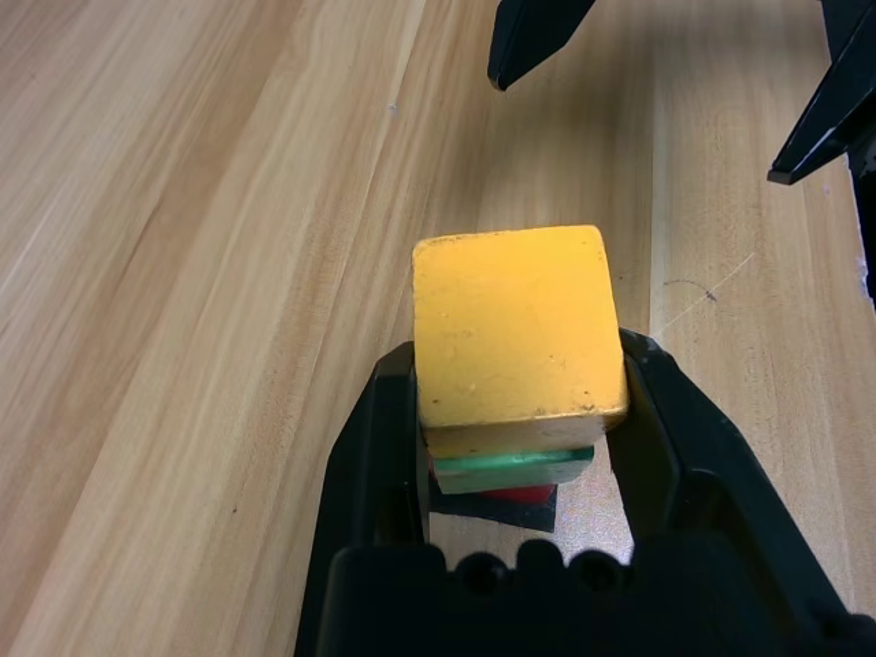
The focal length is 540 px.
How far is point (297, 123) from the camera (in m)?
0.274
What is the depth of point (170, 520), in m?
0.199
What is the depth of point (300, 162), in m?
0.264
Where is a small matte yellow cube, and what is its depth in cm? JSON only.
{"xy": [518, 355], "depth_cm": 10.6}
